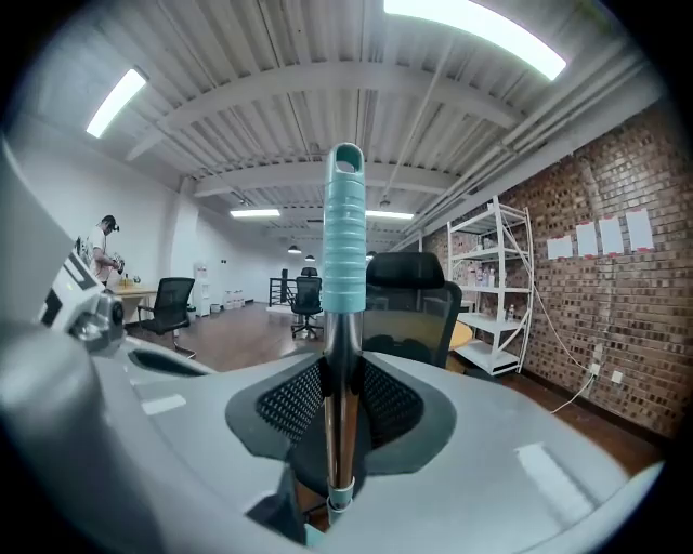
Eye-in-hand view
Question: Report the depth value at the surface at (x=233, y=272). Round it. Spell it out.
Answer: four hundred fifty-two centimetres

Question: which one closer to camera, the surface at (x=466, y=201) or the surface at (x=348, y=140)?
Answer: the surface at (x=348, y=140)

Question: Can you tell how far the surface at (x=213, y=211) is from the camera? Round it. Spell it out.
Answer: three hundred thirty-nine centimetres

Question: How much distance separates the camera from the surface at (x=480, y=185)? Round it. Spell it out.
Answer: two hundred fourteen centimetres

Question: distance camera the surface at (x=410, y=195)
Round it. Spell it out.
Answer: three hundred thirty-eight centimetres

